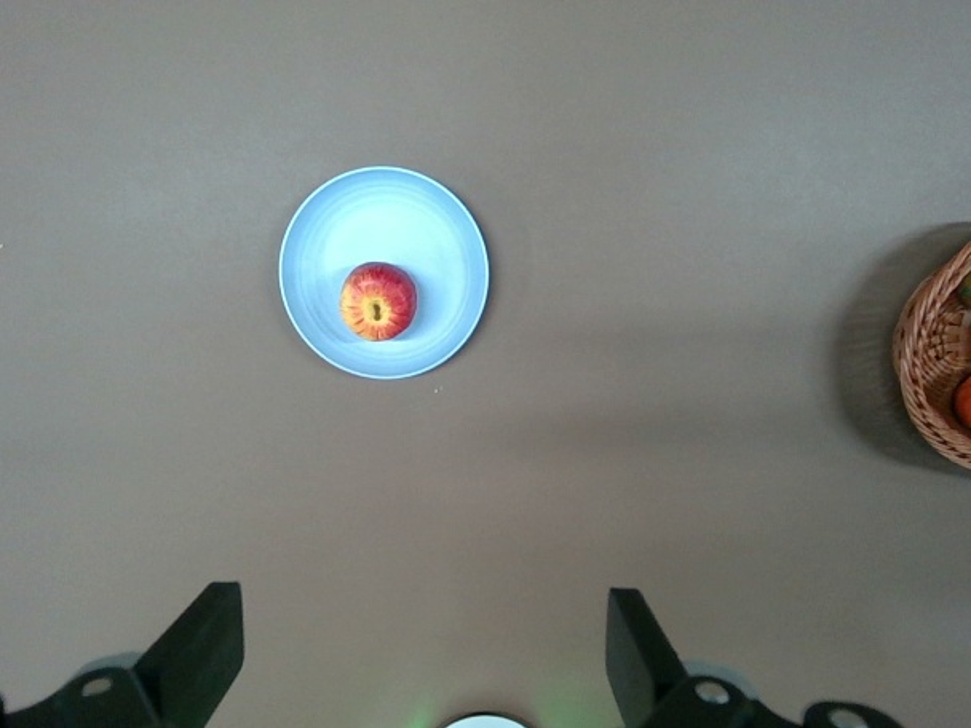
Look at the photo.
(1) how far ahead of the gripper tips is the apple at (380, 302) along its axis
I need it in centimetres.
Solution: ~39.7 cm
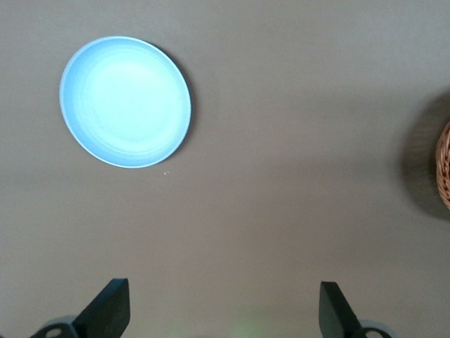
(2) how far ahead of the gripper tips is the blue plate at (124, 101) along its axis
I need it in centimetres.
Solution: ~36.0 cm
